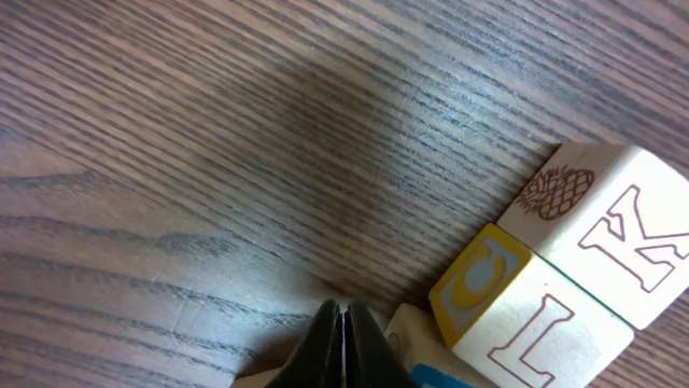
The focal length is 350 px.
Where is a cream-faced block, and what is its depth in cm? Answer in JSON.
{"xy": [596, 215], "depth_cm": 7.3}
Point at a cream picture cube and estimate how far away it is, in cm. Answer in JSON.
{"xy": [438, 371], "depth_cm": 7.9}
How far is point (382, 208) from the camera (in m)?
0.106
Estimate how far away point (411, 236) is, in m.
0.107
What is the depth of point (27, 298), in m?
0.117
